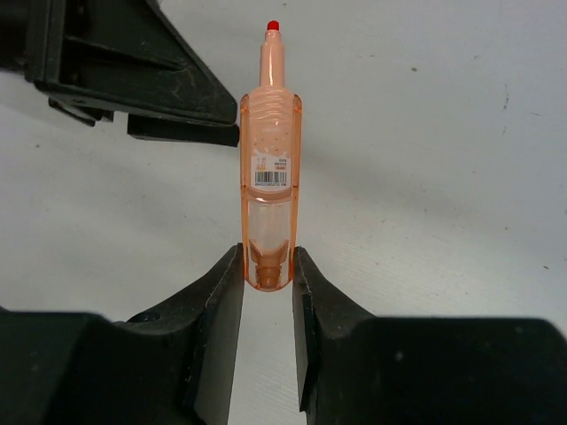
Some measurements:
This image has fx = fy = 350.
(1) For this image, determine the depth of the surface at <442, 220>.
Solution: The camera is 37.4 cm from the surface at <442, 220>.
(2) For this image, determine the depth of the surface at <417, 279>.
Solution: The camera is 36.4 cm from the surface at <417, 279>.
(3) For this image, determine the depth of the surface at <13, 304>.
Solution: The camera is 43.9 cm from the surface at <13, 304>.
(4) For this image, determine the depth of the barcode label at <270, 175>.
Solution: The camera is 14.4 cm from the barcode label at <270, 175>.
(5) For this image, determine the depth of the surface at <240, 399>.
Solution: The camera is 36.3 cm from the surface at <240, 399>.
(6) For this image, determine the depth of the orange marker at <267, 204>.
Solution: The camera is 14.4 cm from the orange marker at <267, 204>.
